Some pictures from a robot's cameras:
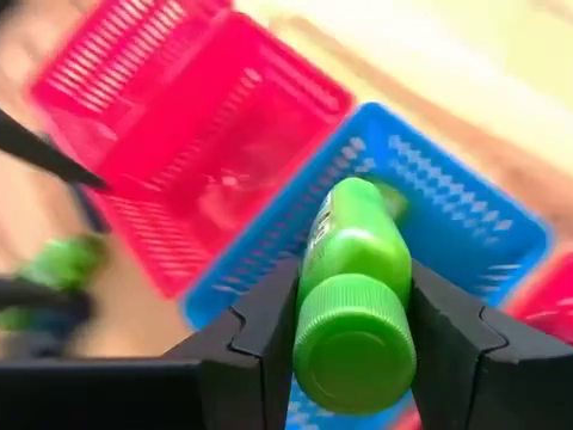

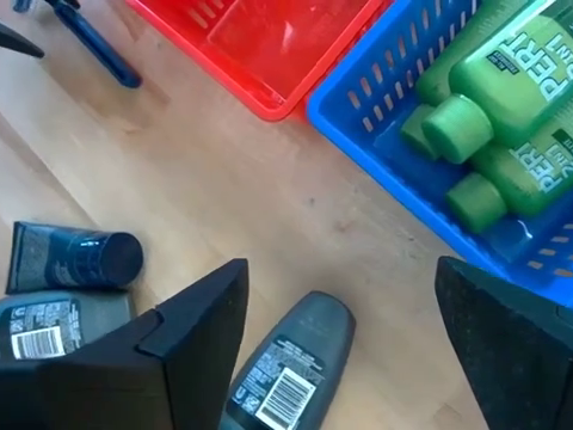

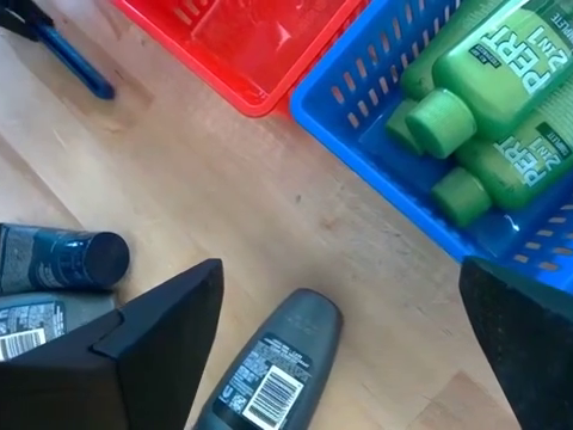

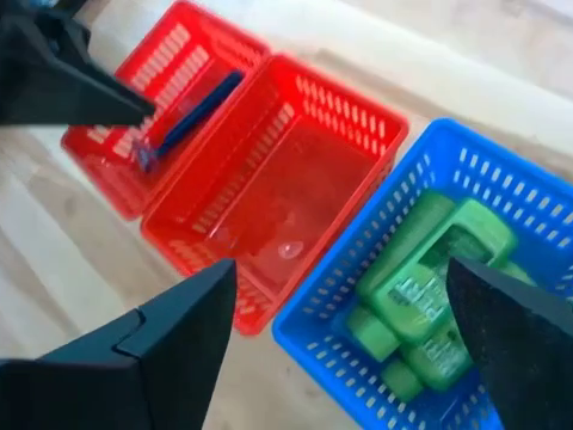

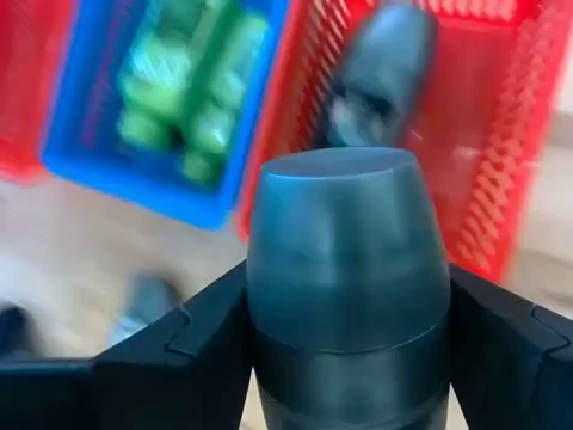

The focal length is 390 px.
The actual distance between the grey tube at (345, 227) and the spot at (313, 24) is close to 152 millimeters.
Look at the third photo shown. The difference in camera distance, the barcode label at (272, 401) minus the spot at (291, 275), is -37 millimeters.
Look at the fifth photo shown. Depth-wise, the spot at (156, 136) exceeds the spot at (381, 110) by 34 millimeters.
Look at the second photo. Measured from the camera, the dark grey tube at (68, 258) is 215 millimeters away.
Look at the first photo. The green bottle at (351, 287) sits 75 millimeters from the camera.
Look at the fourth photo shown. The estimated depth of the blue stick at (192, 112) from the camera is 341 millimeters.
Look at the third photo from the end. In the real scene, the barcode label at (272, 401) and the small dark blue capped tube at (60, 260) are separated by 133 millimeters, point to point.
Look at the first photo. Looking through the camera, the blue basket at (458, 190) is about 193 millimeters away.
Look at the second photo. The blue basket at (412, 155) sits 182 millimeters from the camera.
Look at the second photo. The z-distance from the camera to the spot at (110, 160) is 246 millimeters.
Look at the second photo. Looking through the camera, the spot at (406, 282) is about 181 millimeters away.
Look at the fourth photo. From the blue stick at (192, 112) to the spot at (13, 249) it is 220 millimeters.
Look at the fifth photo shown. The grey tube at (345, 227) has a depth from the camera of 67 millimeters.
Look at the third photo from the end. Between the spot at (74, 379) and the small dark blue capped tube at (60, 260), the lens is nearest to the spot at (74, 379).
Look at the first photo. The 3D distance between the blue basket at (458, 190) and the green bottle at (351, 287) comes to 143 millimeters.
